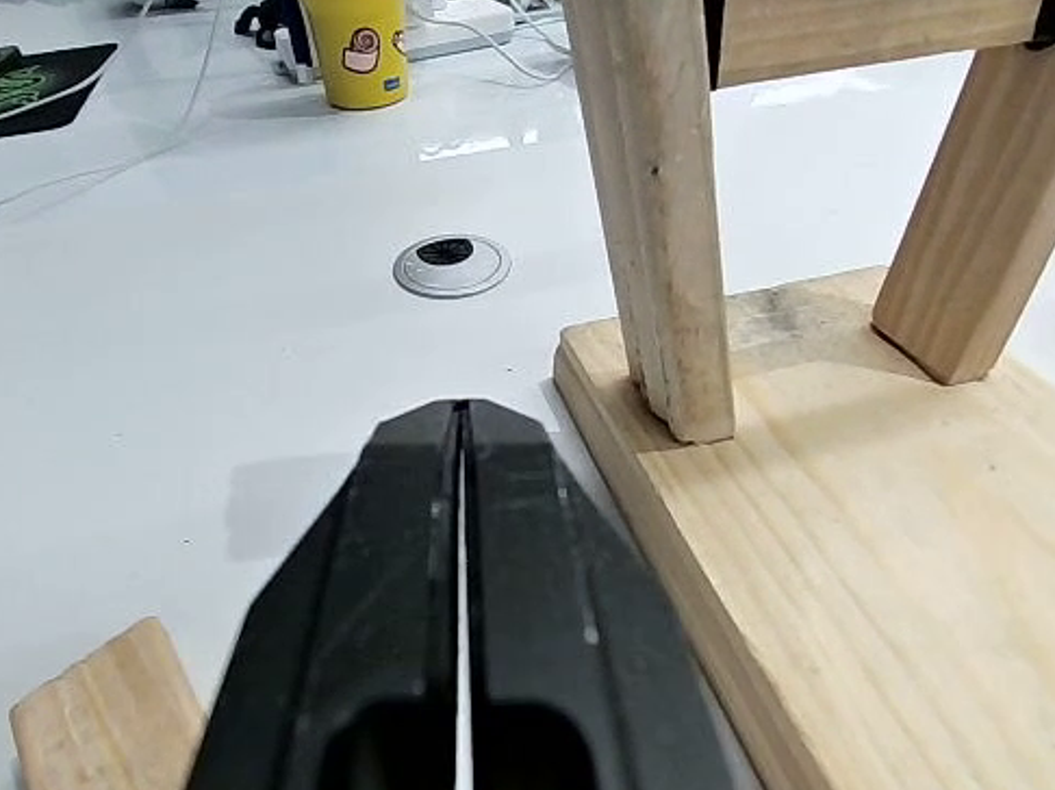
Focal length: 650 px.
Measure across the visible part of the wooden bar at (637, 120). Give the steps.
True span ≈ 2.9 cm
Endpoints: (588, 130), (708, 107)
Span in pixels = √((708 − 588)² + (130 − 107)²) = 122 px
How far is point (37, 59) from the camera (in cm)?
70.3
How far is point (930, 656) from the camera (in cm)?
14.0
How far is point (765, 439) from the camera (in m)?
0.19
